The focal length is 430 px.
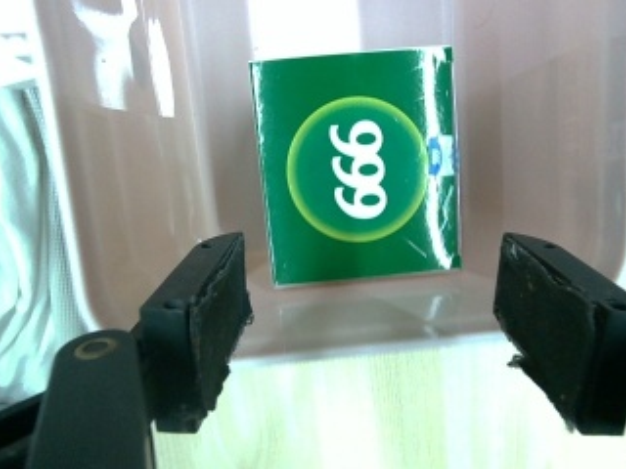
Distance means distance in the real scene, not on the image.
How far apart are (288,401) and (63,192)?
196mm

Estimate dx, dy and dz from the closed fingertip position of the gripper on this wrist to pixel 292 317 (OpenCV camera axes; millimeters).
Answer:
(-21, 22, 37)

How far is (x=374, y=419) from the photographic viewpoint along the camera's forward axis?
266mm

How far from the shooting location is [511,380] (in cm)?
26.3

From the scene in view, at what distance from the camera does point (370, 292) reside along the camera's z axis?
0.16 meters

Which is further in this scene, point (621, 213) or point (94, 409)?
point (621, 213)

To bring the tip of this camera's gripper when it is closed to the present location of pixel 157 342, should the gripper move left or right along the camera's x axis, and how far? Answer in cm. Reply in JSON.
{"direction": "left", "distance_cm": 4.0}

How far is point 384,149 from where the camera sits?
6.23 inches

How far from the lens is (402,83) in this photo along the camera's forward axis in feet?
0.51

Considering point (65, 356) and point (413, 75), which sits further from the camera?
point (413, 75)

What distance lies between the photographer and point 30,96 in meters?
0.27

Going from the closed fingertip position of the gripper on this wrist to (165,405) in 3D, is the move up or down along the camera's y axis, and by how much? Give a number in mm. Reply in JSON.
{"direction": "down", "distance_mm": 23}

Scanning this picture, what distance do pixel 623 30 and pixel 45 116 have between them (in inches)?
6.13

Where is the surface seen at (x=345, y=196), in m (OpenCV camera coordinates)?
(0.012, -0.014, 0.160)

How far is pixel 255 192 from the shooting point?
239 mm

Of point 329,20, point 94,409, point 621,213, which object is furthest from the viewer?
point 329,20

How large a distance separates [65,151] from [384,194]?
103 millimetres

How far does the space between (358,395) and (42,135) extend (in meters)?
0.26

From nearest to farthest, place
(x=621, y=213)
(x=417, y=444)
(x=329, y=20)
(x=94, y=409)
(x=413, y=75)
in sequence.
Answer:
(x=94, y=409) < (x=621, y=213) < (x=413, y=75) < (x=329, y=20) < (x=417, y=444)

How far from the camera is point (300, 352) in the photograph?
0.13 m

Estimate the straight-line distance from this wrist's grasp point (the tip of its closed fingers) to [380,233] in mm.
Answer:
52

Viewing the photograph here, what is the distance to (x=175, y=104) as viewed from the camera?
0.23m

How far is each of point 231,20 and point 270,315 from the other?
159mm

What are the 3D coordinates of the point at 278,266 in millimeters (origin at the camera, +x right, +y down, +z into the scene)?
(-13, 12, 164)

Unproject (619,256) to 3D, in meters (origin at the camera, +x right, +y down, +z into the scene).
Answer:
(0.090, 0.007, 0.120)
